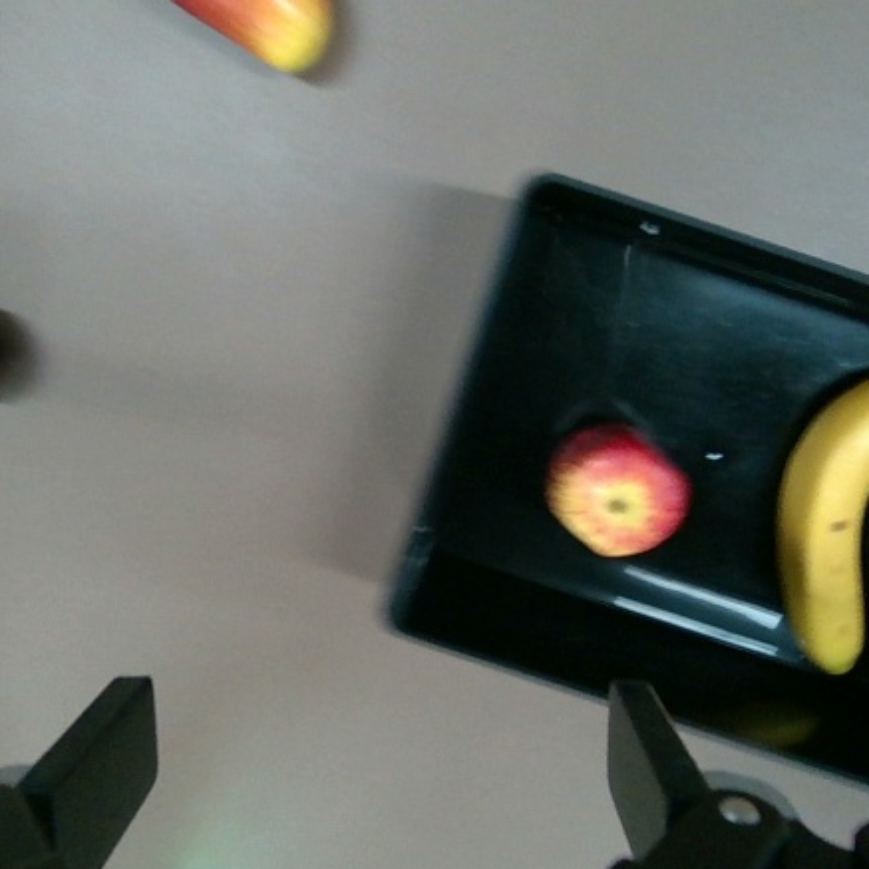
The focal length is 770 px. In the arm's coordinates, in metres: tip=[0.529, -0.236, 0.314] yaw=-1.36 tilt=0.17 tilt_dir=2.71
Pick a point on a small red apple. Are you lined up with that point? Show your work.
Small red apple: at (615, 492)
Spot straight below the gripper: (456, 448)
Offset right in the picture ≈ 0.083 m
Offset up in the picture ≈ -0.027 m
Picture right, in the arm's axes = (cos(yaw), sin(yaw)) = (cos(-1.36), sin(-1.36)) = (0.209, -0.978)
Picture up, in the arm's axes = (-sin(yaw), cos(yaw)) = (0.978, 0.209)
Move = offset right × picture right + offset up × picture up = 0.083 × (0.209, -0.978) + (-0.027) × (0.978, 0.209) = (-0.009, -0.087) m
Target = tip + move = (0.529, -0.236) + (-0.009, -0.087) = (0.520, -0.323) m
Length of the move = √((-0.009)² + (-0.087)²) = 0.087 m
Lined up (within 0.02 m)? 0.087 ≥ 0.02, so no
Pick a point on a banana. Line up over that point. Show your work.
Banana: at (842, 452)
Spot straight below the gripper: (456, 448)
Offset right in the picture ≈ 0.208 m
Offset up in the picture ≈ -0.011 m
Picture right, in the arm's axes = (cos(yaw), sin(yaw)) = (cos(-1.36), sin(-1.36)) = (0.209, -0.978)
Picture up, in the arm's axes = (-sin(yaw), cos(yaw)) = (0.978, 0.209)
Move = offset right × picture right + offset up × picture up = 0.208 × (0.209, -0.978) + (-0.011) × (0.978, 0.209) = (0.033, -0.206) m
Target = tip + move = (0.529, -0.236) + (0.033, -0.206) = (0.562, -0.442) m
Length of the move = √(0.033² + (-0.206)²) = 0.209 m
Lined up already (within 0.02 m)? 0.209 ≥ 0.02, so no
